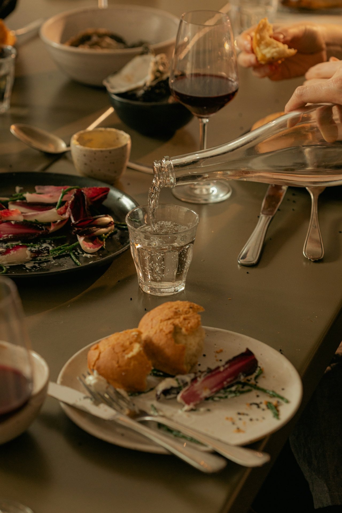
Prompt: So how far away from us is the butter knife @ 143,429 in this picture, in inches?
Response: 24.1 in

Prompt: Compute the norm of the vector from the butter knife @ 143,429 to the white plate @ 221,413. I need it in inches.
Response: 2.8 in

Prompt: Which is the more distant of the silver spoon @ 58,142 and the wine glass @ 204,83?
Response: the silver spoon

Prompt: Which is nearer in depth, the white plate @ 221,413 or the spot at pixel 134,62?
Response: the white plate @ 221,413

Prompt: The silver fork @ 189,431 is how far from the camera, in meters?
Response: 0.611 m

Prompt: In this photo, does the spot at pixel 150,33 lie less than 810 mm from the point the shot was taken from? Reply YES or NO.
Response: NO

